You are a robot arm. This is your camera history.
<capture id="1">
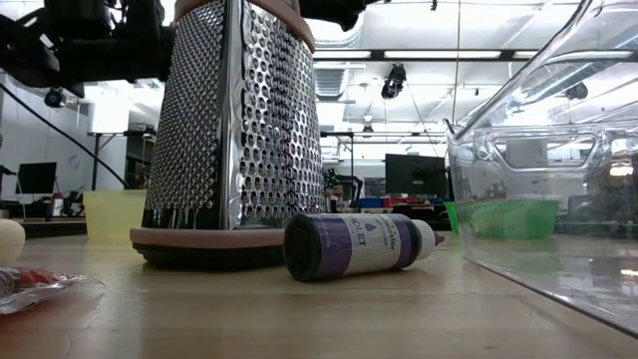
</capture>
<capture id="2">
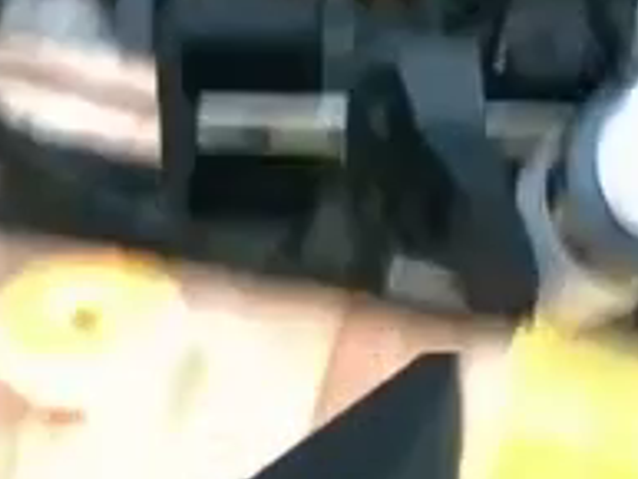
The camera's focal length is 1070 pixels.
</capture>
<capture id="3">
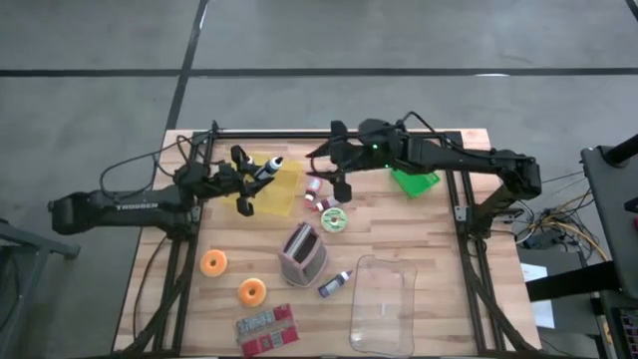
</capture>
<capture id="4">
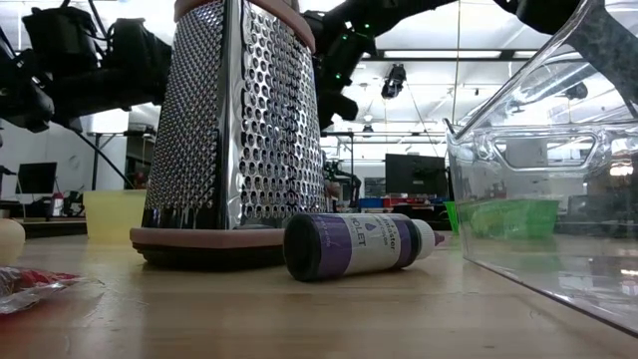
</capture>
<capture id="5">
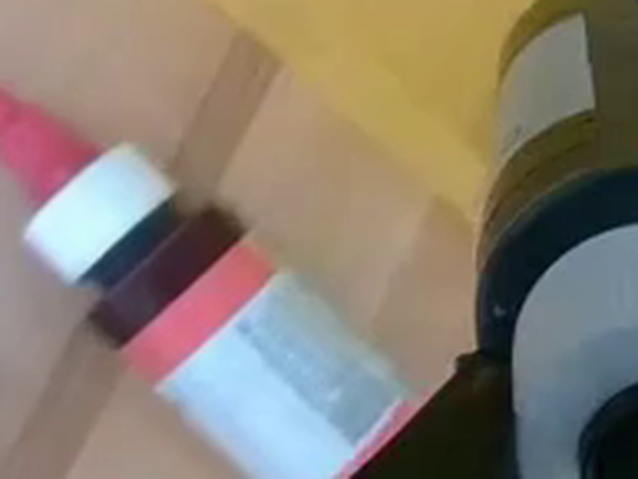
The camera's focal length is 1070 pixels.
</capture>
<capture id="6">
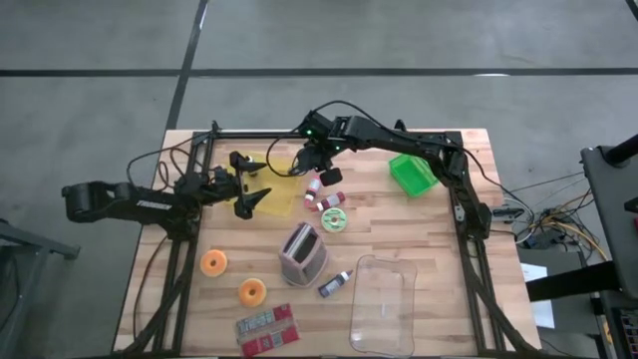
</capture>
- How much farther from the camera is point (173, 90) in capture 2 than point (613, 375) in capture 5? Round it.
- 19 centimeters.
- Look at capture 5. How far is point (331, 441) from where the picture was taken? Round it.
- 22 centimeters.
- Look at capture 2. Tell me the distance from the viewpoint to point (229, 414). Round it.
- 54 centimeters.
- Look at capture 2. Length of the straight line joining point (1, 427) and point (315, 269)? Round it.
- 17 centimeters.
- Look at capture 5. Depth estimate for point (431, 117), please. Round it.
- 26 centimeters.
